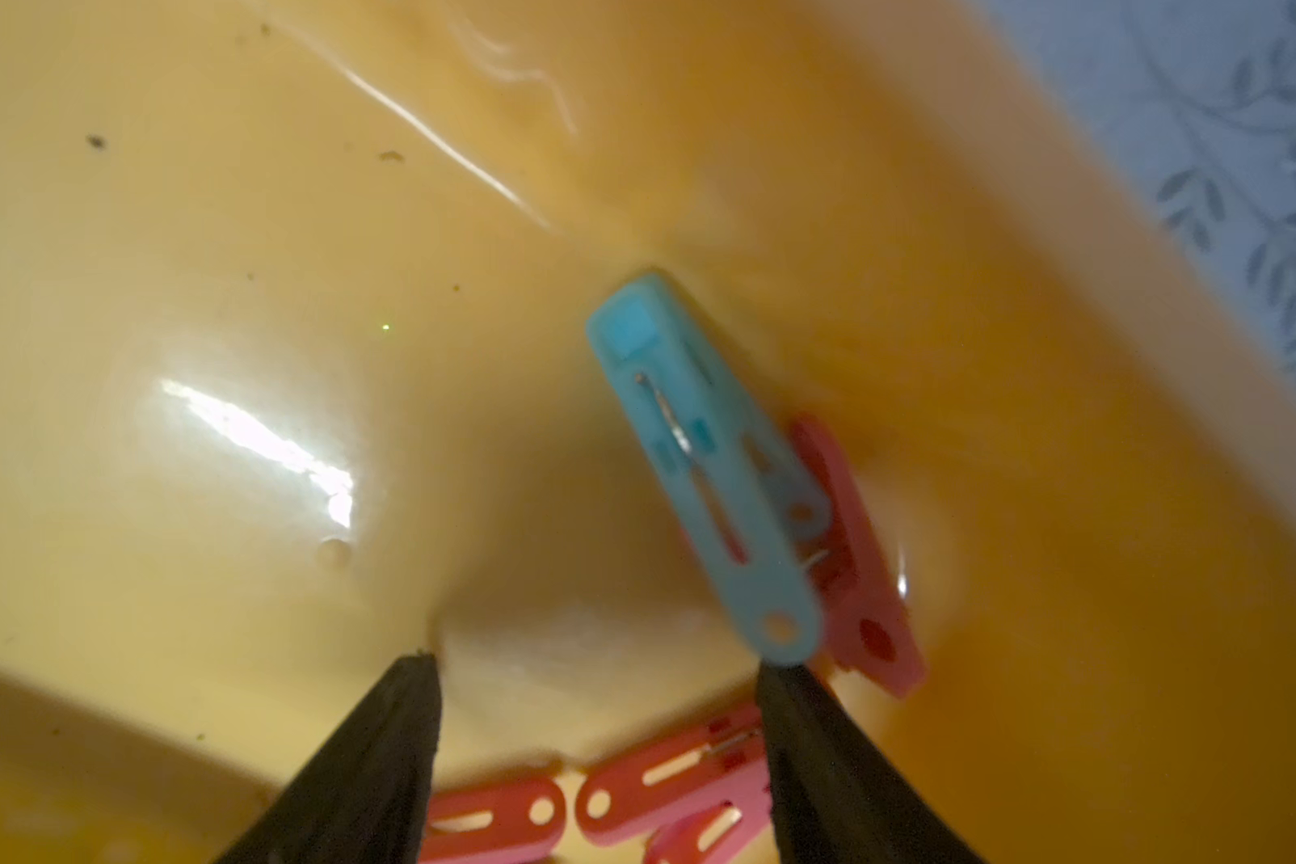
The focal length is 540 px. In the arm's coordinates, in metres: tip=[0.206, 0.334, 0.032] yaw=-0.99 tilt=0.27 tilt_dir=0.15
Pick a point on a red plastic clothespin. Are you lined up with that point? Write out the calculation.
Red plastic clothespin: pixel (497, 828)
Going straight down, the gripper lands at: (591, 643)
Error right in the picture ~ -0.019 m
Error up in the picture ~ -0.031 m
Picture right, in the arm's axes = (cos(yaw), sin(yaw)) = (cos(-0.99), sin(-0.99)) = (0.549, -0.836)
Picture up, in the arm's axes = (-sin(yaw), cos(yaw)) = (0.836, 0.549)
Move = error right * picture right + error up * picture up = -0.019 * (0.549, -0.836) + (-0.031) * (0.836, 0.549) = (-0.036, -0.001) m
Goal = tip + move = (0.206, 0.334) + (-0.036, -0.001) = (0.170, 0.333) m
Distance to move = sqrt((-0.036)**2 + (-0.001)**2) = 0.036 m
Lined up (within 0.02 m)? 0.036 >= 0.02, so no
